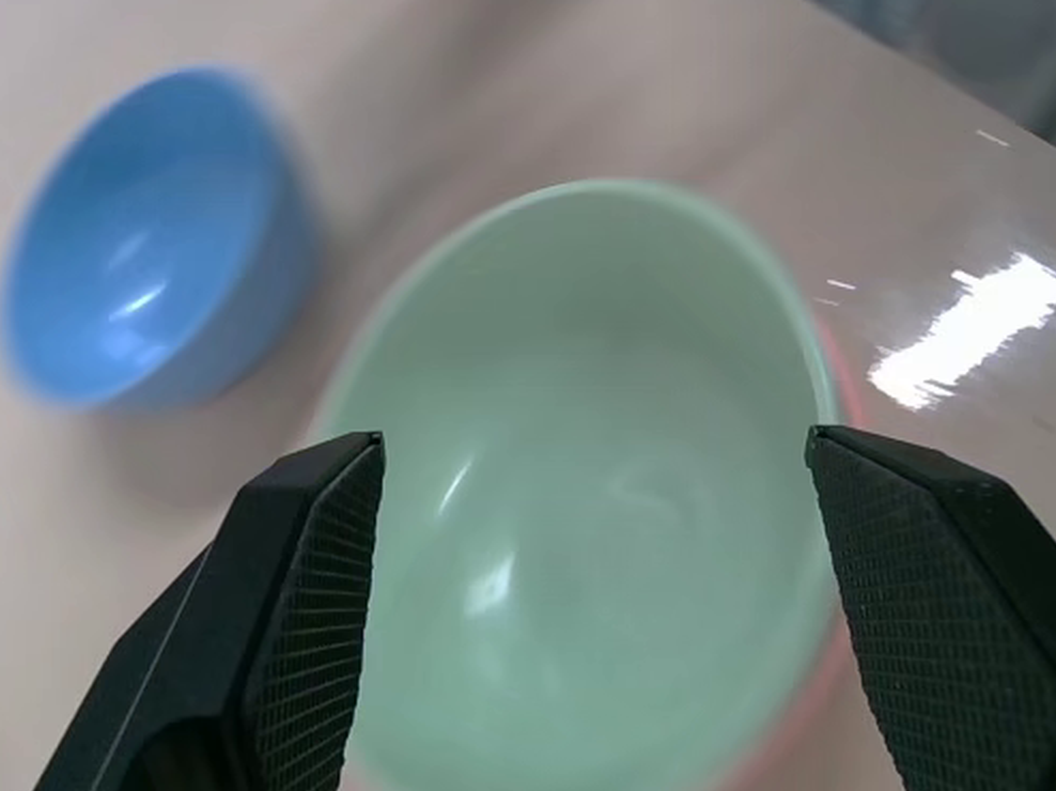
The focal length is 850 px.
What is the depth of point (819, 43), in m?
0.255
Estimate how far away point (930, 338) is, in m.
0.209
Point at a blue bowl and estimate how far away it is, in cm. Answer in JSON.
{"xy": [165, 257], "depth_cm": 35.1}
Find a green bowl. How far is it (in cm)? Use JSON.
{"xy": [593, 381], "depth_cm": 23.7}
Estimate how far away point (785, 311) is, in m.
0.204
